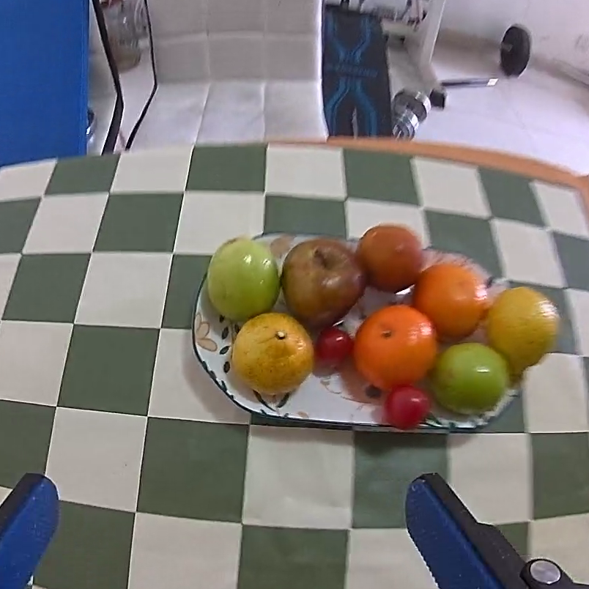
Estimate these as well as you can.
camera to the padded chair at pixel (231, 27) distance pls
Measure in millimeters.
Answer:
Around 825 millimeters
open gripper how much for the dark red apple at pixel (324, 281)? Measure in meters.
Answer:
Around 0.063 meters
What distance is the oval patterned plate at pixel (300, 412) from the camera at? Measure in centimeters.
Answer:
Around 31.6 centimeters
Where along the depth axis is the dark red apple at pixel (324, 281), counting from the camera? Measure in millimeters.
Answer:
Around 309 millimeters
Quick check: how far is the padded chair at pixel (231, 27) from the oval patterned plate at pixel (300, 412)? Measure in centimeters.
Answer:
Around 92.2 centimeters
